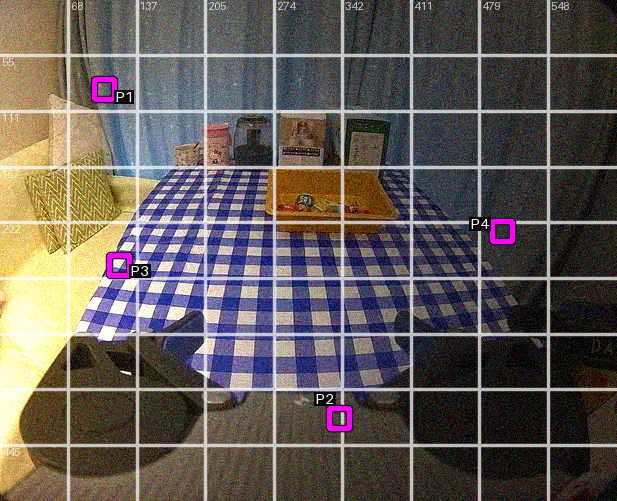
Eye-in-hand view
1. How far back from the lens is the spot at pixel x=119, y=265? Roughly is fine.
0.49 meters
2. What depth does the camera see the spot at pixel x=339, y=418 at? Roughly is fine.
0.05 meters
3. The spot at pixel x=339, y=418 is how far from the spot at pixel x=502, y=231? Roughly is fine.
1.38 meters
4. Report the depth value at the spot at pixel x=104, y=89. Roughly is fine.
1.05 meters
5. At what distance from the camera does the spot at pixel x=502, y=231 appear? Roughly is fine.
1.08 meters
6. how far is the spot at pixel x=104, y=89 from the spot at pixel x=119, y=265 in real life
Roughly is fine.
1.18 meters
